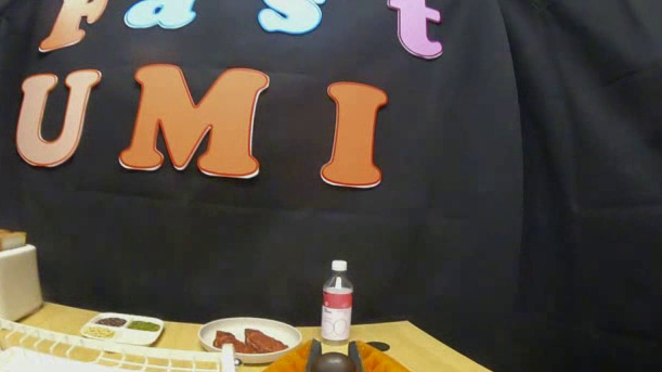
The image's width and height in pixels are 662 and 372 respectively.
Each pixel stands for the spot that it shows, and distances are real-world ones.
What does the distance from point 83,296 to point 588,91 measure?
1438mm

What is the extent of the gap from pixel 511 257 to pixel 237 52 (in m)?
0.986

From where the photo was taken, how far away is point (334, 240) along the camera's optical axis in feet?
2.745

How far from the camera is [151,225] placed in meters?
0.757

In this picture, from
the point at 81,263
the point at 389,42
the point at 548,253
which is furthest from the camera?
the point at 389,42

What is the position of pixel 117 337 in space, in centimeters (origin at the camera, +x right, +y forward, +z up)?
(-38.4, 49.6, -30.8)

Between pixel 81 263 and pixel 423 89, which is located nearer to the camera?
pixel 81 263

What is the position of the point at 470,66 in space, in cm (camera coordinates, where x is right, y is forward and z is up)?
(41.5, 94.6, 41.0)

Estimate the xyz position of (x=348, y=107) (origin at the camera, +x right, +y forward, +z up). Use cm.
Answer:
(4.4, 87.5, 22.6)

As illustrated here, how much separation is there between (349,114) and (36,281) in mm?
876

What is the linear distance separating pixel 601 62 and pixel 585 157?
12.01 inches

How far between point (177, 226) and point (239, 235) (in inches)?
6.02

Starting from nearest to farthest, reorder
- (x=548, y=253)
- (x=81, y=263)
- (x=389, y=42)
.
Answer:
(x=81, y=263) < (x=548, y=253) < (x=389, y=42)

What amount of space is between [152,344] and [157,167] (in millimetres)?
462

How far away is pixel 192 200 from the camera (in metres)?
0.783

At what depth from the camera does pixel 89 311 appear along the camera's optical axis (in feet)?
2.027

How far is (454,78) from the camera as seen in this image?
3.097 ft

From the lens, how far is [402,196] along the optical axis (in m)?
0.879

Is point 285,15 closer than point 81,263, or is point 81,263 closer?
point 81,263

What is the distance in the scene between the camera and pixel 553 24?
31.94 inches

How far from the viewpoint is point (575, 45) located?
2.439 feet

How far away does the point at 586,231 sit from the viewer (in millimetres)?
706

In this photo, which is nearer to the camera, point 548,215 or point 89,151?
point 89,151
